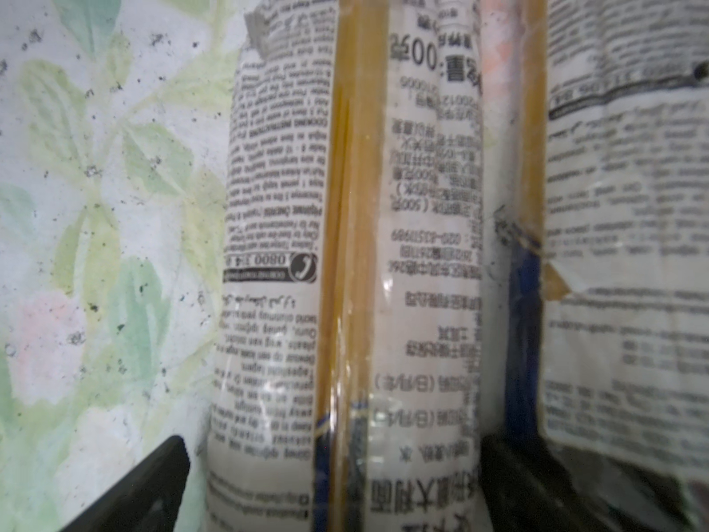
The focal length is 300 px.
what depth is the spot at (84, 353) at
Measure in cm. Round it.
~10 cm.
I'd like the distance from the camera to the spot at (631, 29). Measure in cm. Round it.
~8 cm.
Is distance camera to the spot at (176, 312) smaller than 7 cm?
Nope.
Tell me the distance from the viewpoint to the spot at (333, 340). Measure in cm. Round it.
~7 cm.
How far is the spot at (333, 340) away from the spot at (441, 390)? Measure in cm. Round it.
~3 cm.
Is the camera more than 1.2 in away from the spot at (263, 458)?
Yep.
